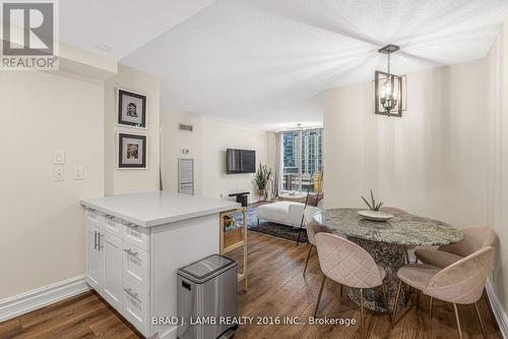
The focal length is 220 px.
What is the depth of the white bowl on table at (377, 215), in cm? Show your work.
Edges: (357, 213), (393, 215)
Physical size ≈ 34.1 cm
Size in the image = √((393 − 357)² + (215 − 213)²) = 36 px
Depth = focal length × physical size ÷ size in the image = 220 × 34.1 ÷ 36 = 208.4 cm
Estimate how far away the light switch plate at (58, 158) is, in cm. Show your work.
Edges: (59, 149), (59, 165)
Physical size ≈ 14.2 cm
Size in the image = 165 − 149 = 16 px
Depth = focal length × physical size ÷ size in the image = 220 × 14.2 ÷ 16 = 195.2 cm
